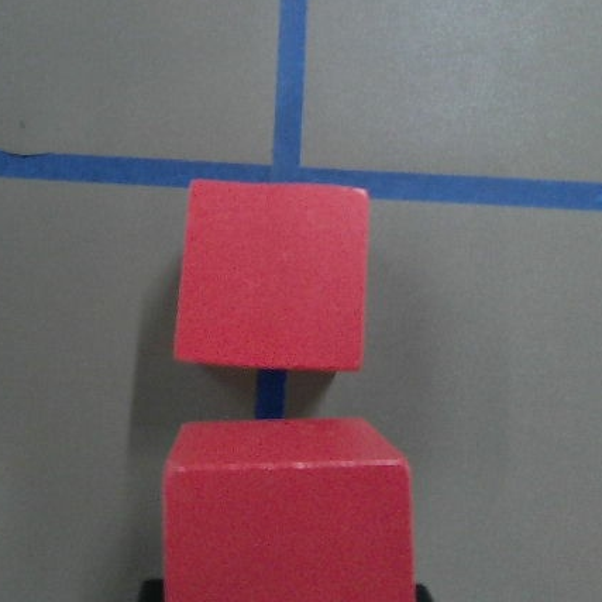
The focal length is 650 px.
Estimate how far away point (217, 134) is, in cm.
23.6
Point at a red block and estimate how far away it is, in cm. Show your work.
Pixel: (286, 511)
Endpoints: (164, 510), (409, 510)
Span in the image = 409 - 164 = 245 px
Physical span ≈ 4.9 cm
Distance = focal length * physical span / span in the image = 650 * 4.9 / 245 = 13.0 cm
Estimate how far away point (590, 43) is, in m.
0.23
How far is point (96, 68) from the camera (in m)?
0.24
